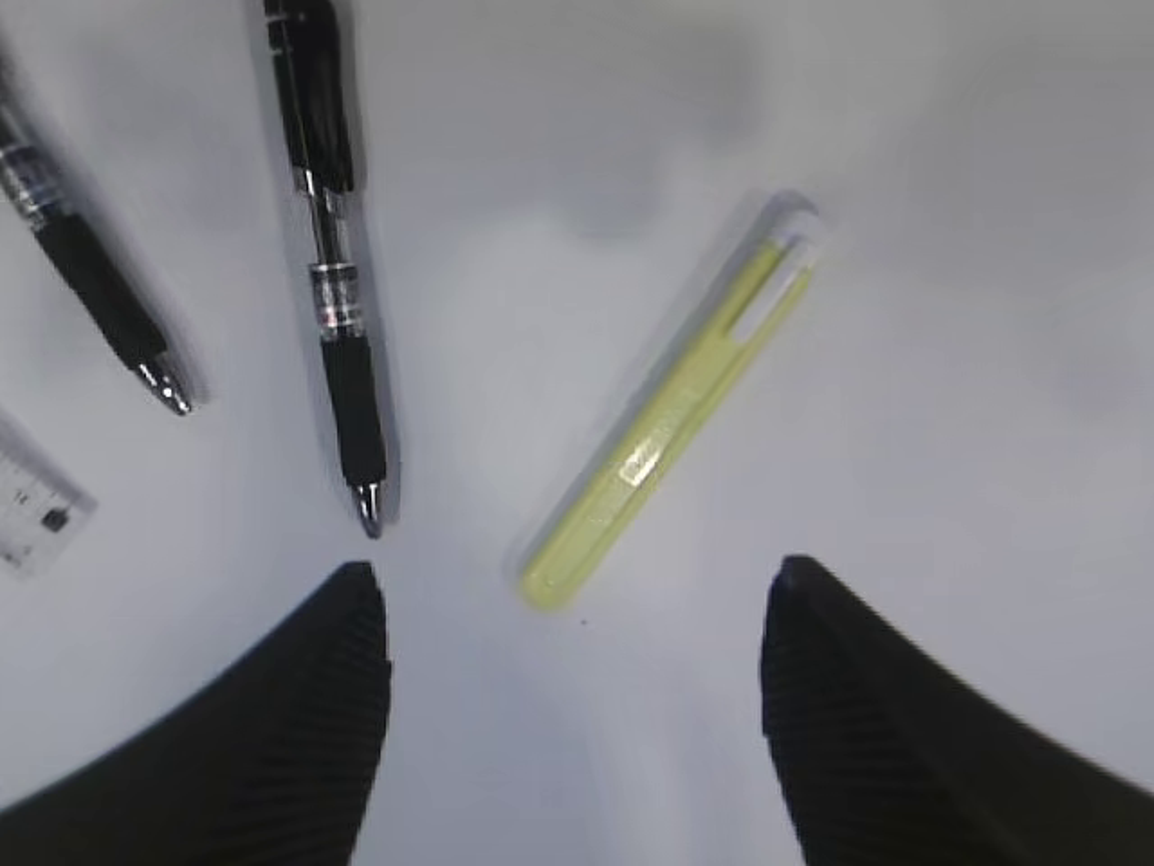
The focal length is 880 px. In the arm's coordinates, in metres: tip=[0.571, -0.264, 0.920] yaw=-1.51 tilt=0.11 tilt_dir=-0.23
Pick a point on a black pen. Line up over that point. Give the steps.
Black pen: pixel (29, 179)
Spot straight below the gripper: (549, 351)
Error right in the picture ≈ -0.123 m
Error up in the picture ≈ 0.045 m
Picture right, in the arm's axes = (cos(yaw), sin(yaw)) = (cos(-1.51), sin(-1.51)) = (0.061, -0.998)
Picture up, in the arm's axes = (-sin(yaw), cos(yaw)) = (0.998, 0.061)
Move = error right × picture right + error up × picture up = -0.123 × (0.061, -0.998) + 0.045 × (0.998, 0.061) = (0.037, 0.125) m
Target = tip + move = (0.571, -0.264) + (0.037, 0.125) = (0.608, -0.139) m
Length of the move = √(0.037² + 0.125²) = 0.130 m
Lined up before moving (within 0.02 m)? 0.130 ≥ 0.02, so no
